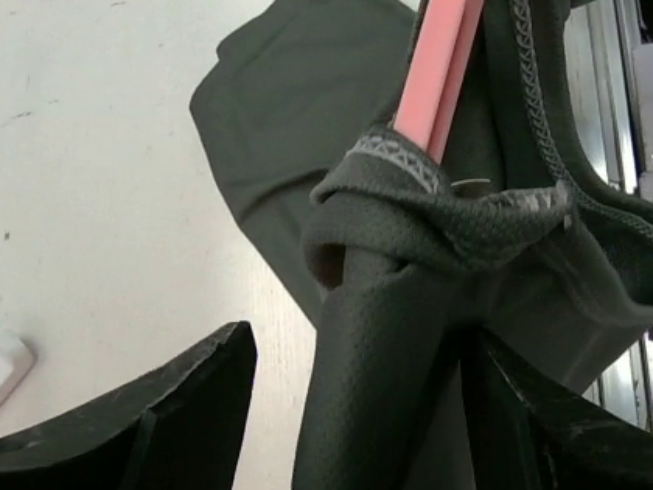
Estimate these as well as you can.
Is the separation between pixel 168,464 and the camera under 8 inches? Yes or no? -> yes
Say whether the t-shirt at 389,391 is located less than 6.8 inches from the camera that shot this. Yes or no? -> yes
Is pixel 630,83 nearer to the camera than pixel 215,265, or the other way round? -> pixel 630,83
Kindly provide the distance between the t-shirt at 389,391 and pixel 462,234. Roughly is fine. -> 1 inch
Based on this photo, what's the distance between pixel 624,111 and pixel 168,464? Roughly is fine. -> 16 inches
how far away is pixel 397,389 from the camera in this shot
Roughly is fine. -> 4 inches
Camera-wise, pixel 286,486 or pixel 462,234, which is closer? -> pixel 462,234
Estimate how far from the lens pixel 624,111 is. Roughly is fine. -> 16 inches
